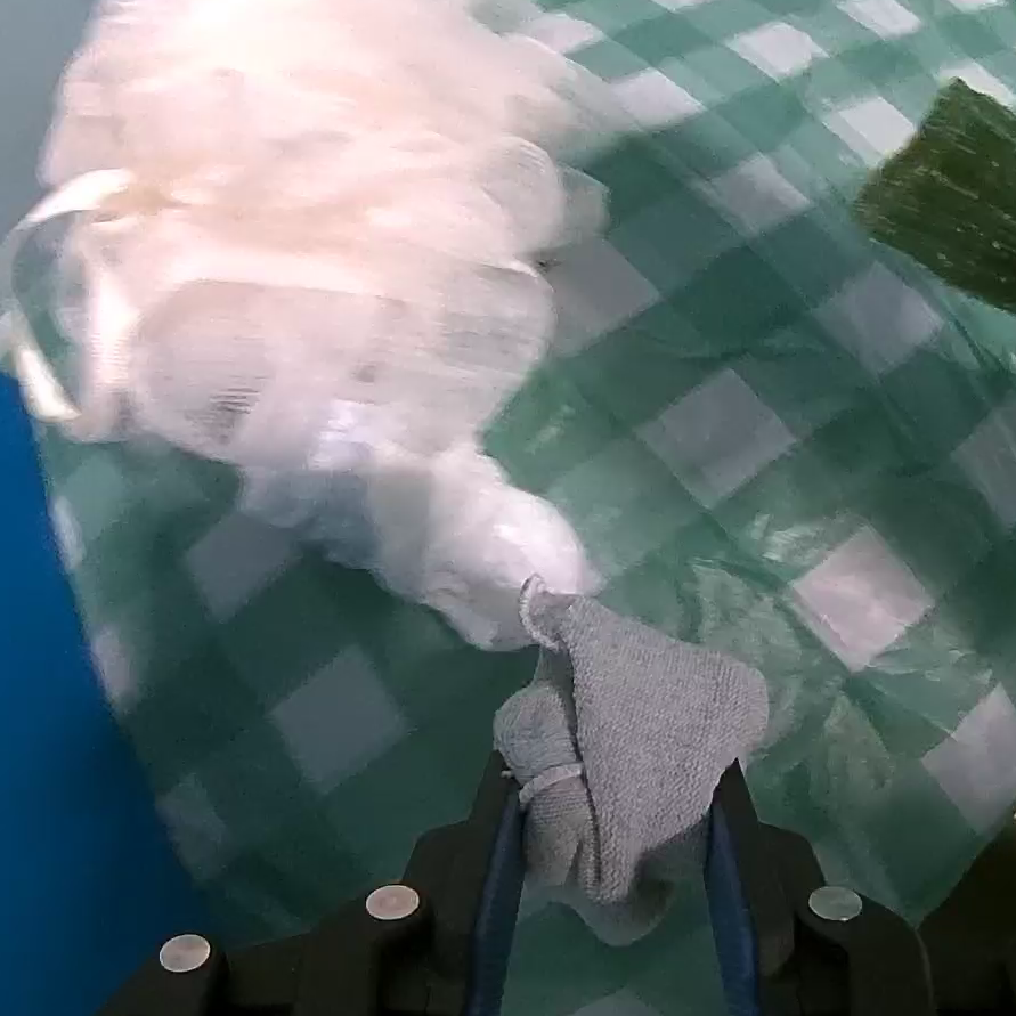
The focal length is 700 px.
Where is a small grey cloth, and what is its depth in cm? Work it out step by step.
Location: (630, 734)
Opposite edges: (551, 886), (658, 631)
Span in pixels = √((658 - 551)² + (886 - 631)²) = 277 px
Actual span ≈ 4.4 cm
Depth = focal length × actual span / span in pixels = 700 × 4.4 / 277 = 11.1 cm
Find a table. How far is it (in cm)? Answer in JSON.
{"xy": [840, 461], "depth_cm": 17.7}
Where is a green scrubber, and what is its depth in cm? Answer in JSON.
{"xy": [989, 210], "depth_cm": 10.4}
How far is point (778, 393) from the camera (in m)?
0.18
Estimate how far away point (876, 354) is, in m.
0.18
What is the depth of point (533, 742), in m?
0.11
